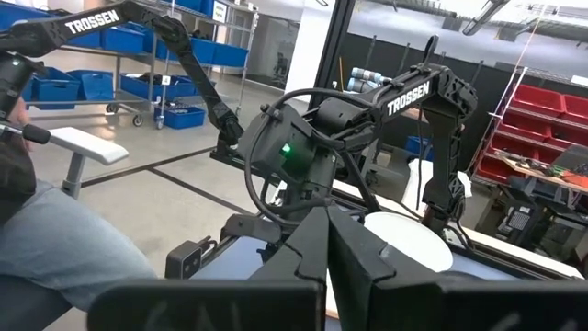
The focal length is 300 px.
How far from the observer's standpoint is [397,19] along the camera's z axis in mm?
4516

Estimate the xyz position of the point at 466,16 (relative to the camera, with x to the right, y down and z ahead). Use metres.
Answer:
(2.365, -2.112, 4.088)

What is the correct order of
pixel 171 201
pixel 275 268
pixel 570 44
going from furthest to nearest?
pixel 570 44, pixel 171 201, pixel 275 268

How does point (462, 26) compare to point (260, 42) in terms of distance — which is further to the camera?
point (260, 42)

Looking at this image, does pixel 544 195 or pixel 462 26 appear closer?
pixel 544 195

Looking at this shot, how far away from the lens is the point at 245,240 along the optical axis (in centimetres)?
54.0

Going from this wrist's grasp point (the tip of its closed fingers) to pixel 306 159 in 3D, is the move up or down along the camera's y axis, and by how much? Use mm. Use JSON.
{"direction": "up", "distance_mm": 29}

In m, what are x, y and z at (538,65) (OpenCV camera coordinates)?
(3.214, -1.362, 3.901)

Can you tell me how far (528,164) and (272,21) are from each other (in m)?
4.00

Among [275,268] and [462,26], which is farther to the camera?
[462,26]

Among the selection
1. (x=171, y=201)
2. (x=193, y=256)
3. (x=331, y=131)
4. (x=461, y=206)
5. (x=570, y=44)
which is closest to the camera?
(x=331, y=131)

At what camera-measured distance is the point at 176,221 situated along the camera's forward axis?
1.99 m

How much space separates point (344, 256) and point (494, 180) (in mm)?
4824

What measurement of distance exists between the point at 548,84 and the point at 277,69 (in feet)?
12.54

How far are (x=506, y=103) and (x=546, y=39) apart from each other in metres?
0.89

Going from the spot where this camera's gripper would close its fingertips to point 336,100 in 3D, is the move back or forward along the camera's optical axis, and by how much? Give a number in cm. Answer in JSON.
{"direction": "forward", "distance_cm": 26.6}

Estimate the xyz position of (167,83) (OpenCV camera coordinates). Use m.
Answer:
(-1.461, -0.984, 3.411)

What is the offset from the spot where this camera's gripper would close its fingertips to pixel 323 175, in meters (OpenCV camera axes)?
(0.024, -0.011, 0.246)

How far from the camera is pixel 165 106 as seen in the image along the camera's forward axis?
3609 millimetres

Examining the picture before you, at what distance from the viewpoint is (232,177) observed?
9.158ft

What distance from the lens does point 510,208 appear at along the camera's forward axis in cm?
260.5

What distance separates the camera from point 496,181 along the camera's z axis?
13.181 feet

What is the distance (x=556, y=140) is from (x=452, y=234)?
4269 mm

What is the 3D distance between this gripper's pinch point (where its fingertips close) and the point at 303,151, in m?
0.23

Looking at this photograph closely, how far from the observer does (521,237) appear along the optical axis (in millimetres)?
2535

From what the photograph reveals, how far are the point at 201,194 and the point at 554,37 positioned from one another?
470.4 cm

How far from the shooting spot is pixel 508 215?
2609 mm
